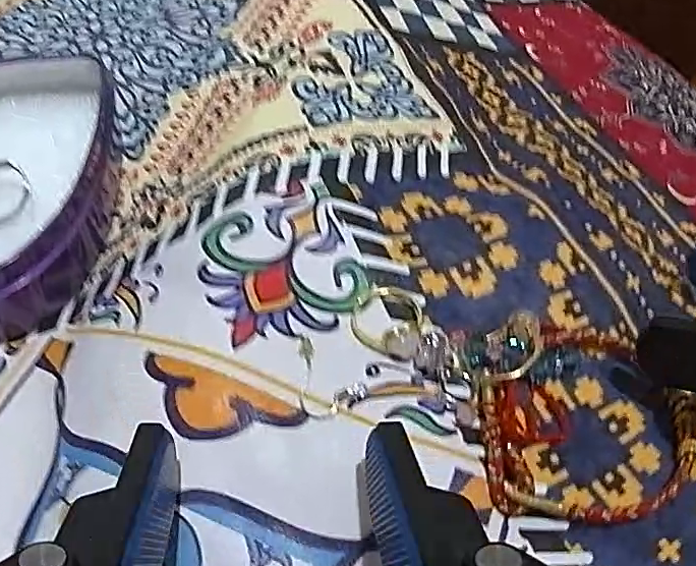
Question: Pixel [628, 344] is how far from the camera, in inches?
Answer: 6.6

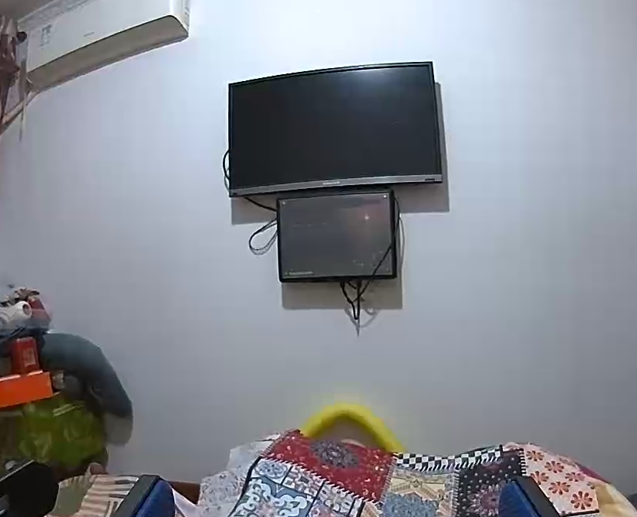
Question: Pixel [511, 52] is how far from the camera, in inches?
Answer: 59.3

